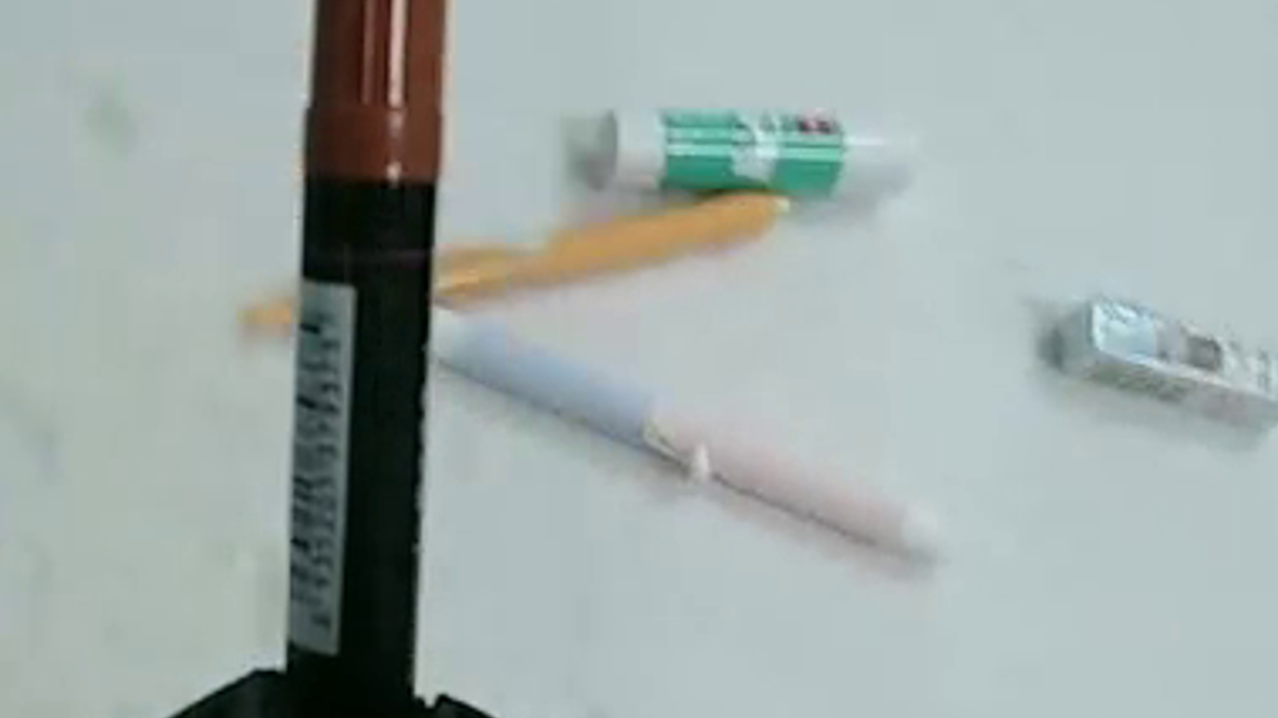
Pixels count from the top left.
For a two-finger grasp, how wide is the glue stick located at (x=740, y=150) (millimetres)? 21 millimetres.
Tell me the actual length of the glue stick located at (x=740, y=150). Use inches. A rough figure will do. 3 inches.
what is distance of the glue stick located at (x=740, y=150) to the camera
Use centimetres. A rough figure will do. 38 centimetres.
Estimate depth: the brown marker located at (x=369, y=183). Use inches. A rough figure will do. 4 inches.
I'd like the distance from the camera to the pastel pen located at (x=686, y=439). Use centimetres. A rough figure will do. 36 centimetres.
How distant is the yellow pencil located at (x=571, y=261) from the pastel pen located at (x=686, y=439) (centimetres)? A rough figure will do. 5 centimetres.
